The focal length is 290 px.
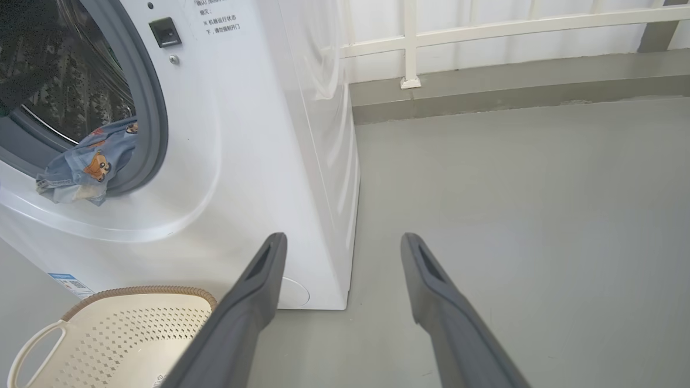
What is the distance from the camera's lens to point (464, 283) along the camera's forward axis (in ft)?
1.59

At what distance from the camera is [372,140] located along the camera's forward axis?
88.3cm

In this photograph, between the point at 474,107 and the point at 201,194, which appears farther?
the point at 474,107

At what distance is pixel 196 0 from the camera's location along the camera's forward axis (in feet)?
0.65

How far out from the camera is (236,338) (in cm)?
6.1

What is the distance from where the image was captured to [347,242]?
19.63 inches

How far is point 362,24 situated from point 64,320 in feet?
3.25

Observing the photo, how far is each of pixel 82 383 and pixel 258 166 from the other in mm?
474

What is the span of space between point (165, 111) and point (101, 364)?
1.505 feet

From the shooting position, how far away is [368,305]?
0.48m

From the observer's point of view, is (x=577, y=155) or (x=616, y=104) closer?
(x=577, y=155)

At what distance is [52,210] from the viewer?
0.39 metres

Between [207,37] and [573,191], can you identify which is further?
[573,191]

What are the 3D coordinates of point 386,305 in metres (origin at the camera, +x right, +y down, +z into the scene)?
(0.069, 0.186, 0.479)

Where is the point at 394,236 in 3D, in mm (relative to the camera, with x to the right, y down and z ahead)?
(101, 87, 587)

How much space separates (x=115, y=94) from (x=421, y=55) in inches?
35.32

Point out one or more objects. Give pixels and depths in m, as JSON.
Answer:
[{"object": "basket", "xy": [130, 330], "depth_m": 0.469}, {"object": "white railing", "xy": [488, 29], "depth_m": 0.863}, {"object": "washing machine", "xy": [264, 131], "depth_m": 0.263}, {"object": "clothes", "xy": [85, 166], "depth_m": 0.331}]

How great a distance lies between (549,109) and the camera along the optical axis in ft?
2.79
